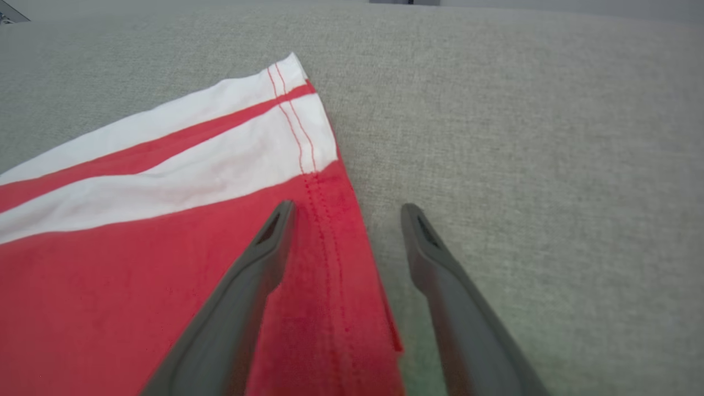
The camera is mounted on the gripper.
Looking at the spot at (575, 246) and the spot at (434, 300), what sits nearer the lens is the spot at (434, 300).
The spot at (579, 123) and the spot at (443, 116) sit about 5.9 cm from each other.
The direct distance between the spot at (482, 248) and the spot at (434, 300) works out to 3.7 cm.
In this image, the depth of the spot at (482, 248) is roughly 10.0 cm.
Measured from the camera, the farther of the spot at (334, 351) and the spot at (295, 139) is the spot at (295, 139).
The segment joining the spot at (334, 351) and the spot at (295, 139) has a length of 8.6 cm.
The depth at the spot at (579, 123) is 11.5 cm.
The camera is separated from the spot at (443, 116) by 12.4 cm.
